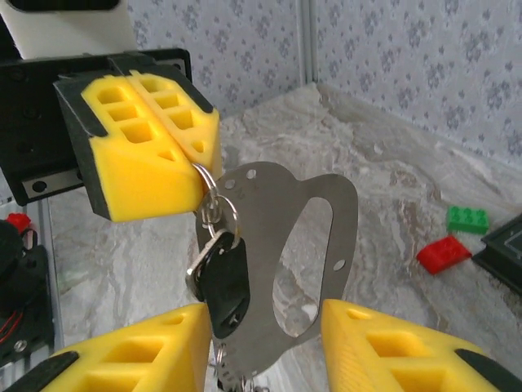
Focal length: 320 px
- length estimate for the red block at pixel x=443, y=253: 5.7 cm.
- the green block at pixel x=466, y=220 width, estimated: 3.5 cm.
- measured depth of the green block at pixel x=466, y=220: 44.3 cm.
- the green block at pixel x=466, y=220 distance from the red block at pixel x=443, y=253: 7.3 cm.
